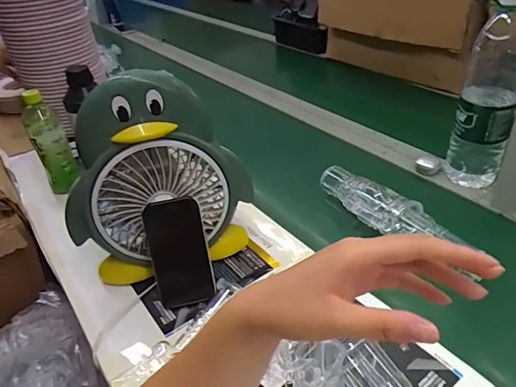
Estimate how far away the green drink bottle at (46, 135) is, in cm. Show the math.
Edges: (24, 91), (68, 192)
Physical size ≈ 21.4 cm
Size in the image = √((68 − 24)² + (192 − 91)²) = 110 px
Focal length ≈ 420 px
Distance = focal length × physical size ÷ size in the image = 420 × 21.4 ÷ 110 = 81.7 cm
